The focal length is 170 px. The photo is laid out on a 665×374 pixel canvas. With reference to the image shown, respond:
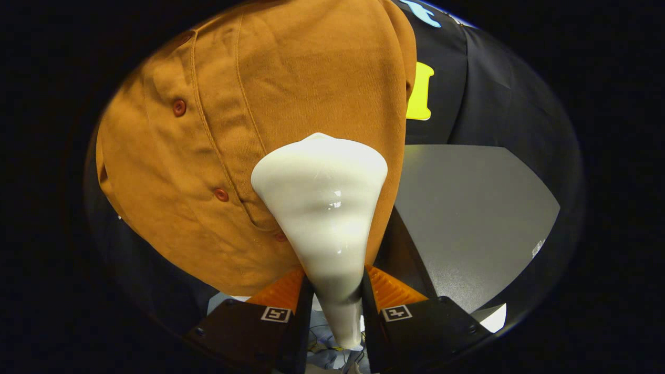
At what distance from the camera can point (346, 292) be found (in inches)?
4.06

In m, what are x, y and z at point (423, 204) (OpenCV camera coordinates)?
(0.107, 0.023, 0.183)

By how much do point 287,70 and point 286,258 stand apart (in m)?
0.223

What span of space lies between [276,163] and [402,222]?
0.140 metres

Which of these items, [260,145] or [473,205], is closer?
[260,145]

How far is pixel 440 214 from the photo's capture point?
0.556 ft

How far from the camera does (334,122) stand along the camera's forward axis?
11.4 cm

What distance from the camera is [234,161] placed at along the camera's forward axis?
11.6cm

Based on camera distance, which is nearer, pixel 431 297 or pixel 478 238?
pixel 431 297

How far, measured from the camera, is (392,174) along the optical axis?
14.3 centimetres

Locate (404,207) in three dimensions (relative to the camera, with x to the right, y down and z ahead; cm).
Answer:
(8.1, 2.6, 18.2)

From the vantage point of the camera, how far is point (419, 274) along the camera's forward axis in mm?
130

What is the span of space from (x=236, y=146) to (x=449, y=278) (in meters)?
0.220

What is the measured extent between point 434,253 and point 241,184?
0.189 m

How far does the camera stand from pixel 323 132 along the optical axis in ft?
0.384

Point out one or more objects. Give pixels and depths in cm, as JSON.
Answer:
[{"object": "rust-orange buttoned cotton garment", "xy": [234, 103], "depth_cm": 9.0}, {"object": "glossy cream cone-shaped garment steamer", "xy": [323, 208], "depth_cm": 11.3}]

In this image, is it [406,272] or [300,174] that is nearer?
[300,174]

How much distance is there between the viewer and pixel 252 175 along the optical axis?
126 millimetres
